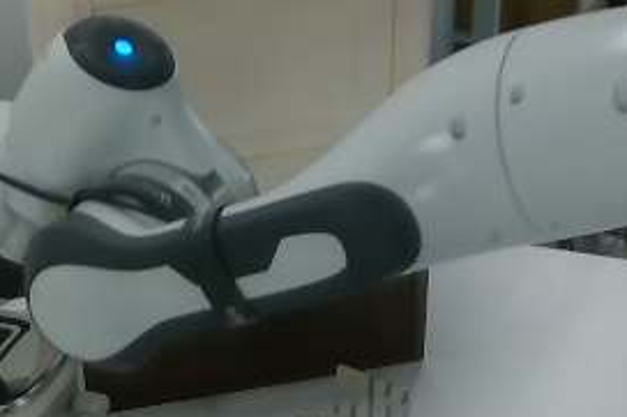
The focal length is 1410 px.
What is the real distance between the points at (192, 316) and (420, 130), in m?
0.166
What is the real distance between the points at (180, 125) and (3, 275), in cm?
19.5
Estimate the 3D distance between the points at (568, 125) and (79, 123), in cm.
30.3
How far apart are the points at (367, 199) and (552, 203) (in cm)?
9.0
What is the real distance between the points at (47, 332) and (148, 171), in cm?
11.9
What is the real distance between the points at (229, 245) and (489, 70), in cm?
16.1
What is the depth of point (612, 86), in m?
0.653
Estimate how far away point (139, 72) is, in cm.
84.5
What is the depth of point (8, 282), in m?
0.998
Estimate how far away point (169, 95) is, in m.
0.855
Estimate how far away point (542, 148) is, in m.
0.677
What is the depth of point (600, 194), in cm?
67.6
